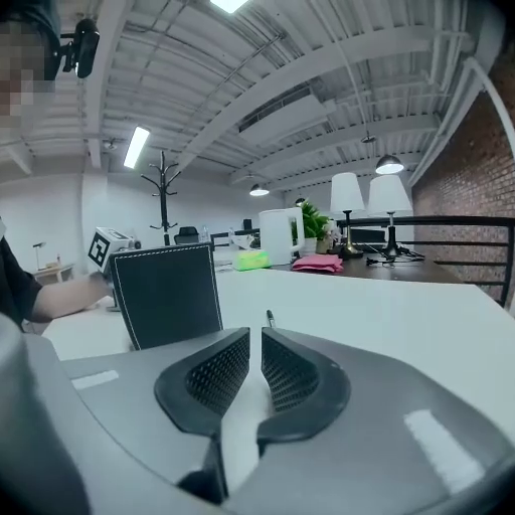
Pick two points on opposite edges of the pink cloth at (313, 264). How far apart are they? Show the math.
Real size ≈ 16.4 cm
Edges: (293, 264), (341, 264)
Size in pixels = 341 - 293 = 48 px
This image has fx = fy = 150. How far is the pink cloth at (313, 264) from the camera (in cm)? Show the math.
Depth = focal length × real size / size in pixels = 150 × 16.4 / 48 = 51.2 cm
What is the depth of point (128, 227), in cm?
279.1
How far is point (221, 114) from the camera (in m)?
1.896
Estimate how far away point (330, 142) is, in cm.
263.8
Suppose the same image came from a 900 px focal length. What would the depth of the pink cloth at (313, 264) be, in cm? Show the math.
Depth = focal length × real size / size in pixels = 900 × 16.4 / 48 = 307.5 cm
